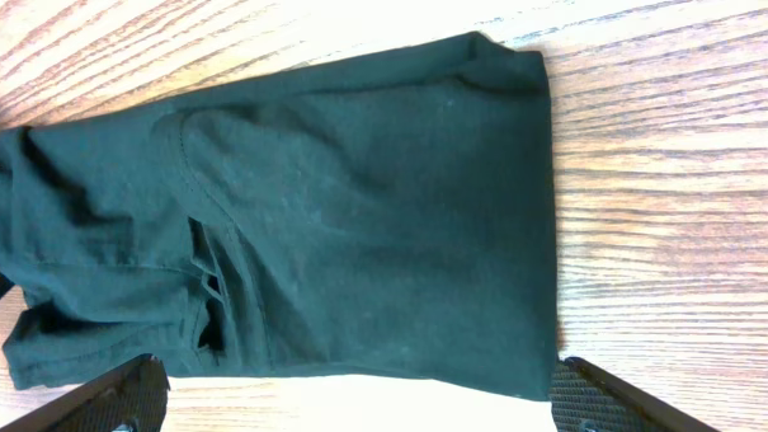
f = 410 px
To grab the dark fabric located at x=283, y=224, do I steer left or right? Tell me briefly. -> My answer: left.
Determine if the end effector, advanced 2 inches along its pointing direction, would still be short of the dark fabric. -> yep
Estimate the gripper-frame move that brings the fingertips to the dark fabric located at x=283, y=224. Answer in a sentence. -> Go 1.6 inches to the left, 0.8 inches down and 5.3 inches forward.
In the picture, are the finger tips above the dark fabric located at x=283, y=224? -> Nope.
